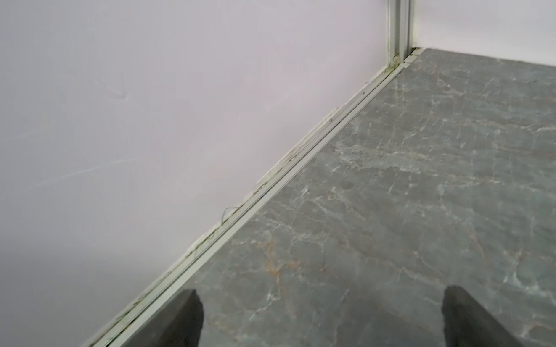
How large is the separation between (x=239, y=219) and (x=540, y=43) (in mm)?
447

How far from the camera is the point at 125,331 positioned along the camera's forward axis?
270mm

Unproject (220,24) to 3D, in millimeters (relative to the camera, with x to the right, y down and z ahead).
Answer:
(-54, -134, 266)

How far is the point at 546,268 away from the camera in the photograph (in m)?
0.186

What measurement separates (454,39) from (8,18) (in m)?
0.504

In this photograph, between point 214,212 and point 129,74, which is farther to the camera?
point 214,212

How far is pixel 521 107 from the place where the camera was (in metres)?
0.295

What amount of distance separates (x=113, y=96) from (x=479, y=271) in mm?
304

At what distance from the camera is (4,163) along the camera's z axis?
0.682 feet

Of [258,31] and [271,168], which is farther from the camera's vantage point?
[271,168]

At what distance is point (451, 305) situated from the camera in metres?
0.084

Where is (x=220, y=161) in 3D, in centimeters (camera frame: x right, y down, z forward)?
(-6.0, -1.4, 31.7)

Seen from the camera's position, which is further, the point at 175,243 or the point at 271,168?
the point at 271,168

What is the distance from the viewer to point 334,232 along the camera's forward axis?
0.830 ft

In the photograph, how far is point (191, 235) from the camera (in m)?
0.321

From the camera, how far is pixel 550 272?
0.183 metres

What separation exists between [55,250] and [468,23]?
544 mm

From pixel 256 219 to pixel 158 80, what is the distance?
0.147 m

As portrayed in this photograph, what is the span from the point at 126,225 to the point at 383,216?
0.231 metres

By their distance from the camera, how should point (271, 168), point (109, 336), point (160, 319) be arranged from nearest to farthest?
point (160, 319)
point (109, 336)
point (271, 168)

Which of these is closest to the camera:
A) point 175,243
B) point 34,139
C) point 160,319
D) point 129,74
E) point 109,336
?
point 160,319

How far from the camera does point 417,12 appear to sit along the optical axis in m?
0.418

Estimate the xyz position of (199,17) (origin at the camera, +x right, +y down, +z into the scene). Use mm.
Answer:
(-69, -131, 251)
